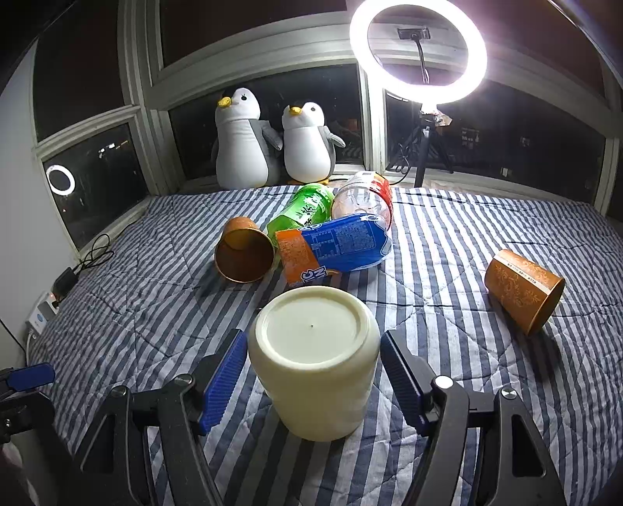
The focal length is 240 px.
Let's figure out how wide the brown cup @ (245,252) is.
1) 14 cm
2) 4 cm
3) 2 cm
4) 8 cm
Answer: 4
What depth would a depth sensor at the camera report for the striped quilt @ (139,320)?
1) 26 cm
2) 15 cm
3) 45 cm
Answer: 1
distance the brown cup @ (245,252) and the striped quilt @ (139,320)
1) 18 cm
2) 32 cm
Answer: 1
